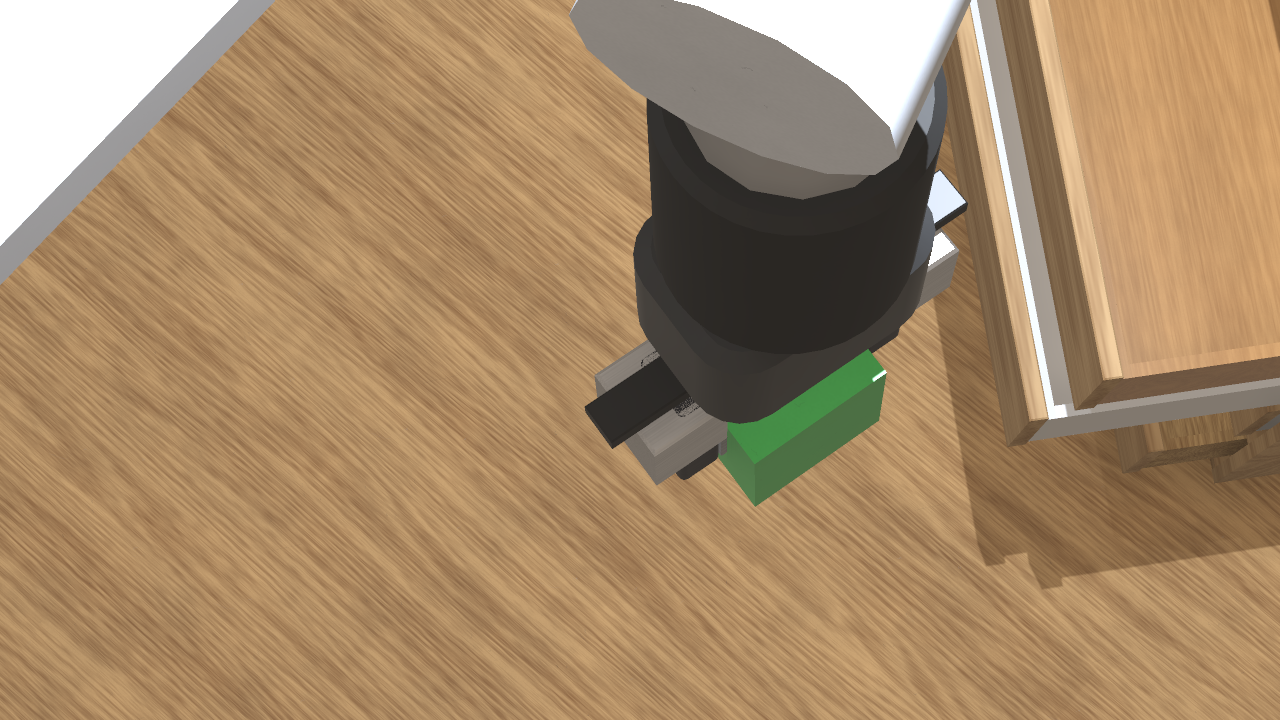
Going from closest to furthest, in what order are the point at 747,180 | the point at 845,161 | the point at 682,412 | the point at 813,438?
the point at 845,161 → the point at 747,180 → the point at 682,412 → the point at 813,438

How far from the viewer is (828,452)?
2.239 ft

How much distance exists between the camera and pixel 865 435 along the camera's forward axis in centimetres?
174.4

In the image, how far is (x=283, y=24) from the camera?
1.812m

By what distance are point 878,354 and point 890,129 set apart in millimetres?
1359

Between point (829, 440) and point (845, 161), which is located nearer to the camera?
point (845, 161)

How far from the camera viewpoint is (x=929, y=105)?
1.613 feet

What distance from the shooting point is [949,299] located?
69.53 inches

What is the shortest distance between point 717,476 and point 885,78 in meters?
1.343

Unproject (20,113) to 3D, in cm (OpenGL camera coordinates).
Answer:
(-21.6, 8.6, -81.2)

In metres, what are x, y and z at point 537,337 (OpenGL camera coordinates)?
(-0.077, 0.017, -1.759)

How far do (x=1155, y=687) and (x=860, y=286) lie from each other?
4.105 ft

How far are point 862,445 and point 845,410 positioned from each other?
1.096 meters

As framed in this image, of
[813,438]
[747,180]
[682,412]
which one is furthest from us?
[813,438]

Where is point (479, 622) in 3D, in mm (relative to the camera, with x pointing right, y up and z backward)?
(-118, -193, -1713)

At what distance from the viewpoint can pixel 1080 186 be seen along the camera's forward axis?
4.438ft

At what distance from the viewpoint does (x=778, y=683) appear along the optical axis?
5.591 ft

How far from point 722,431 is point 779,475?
0.048 m

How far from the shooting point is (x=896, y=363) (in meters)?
1.755

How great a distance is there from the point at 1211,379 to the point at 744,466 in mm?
800

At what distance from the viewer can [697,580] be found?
1720 millimetres

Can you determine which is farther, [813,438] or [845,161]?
[813,438]
